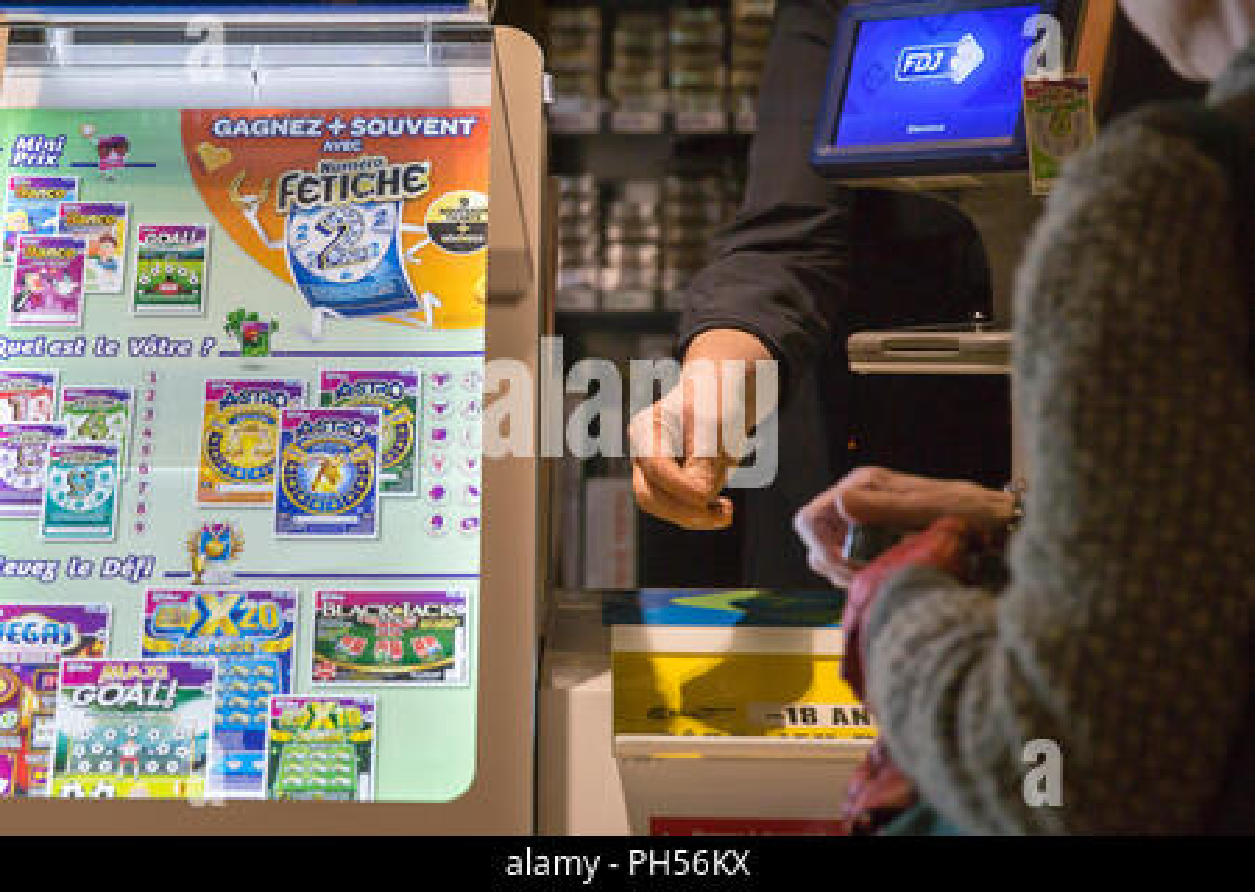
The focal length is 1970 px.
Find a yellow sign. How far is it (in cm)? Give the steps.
Location: (737, 695)
Edge pixels: (614, 689), (868, 712)
Apparent span = sqrt((868 - 614)**2 + (712 - 689)**2) = 255 px
True span ~ 22.0 cm
Depth = focal length * true span / apparent span = 1970 * 22.0 / 255 = 170.0 cm
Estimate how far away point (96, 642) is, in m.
1.726
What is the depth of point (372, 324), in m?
1.781
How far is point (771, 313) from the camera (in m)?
1.988
